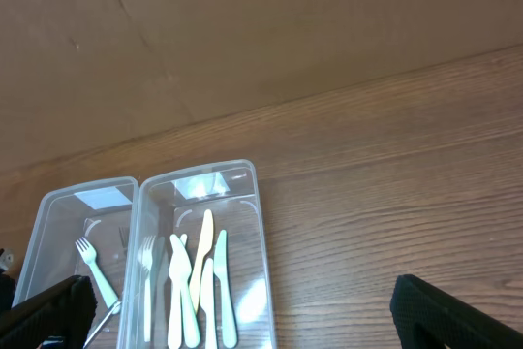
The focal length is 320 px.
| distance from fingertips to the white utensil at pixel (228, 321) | 40 cm |
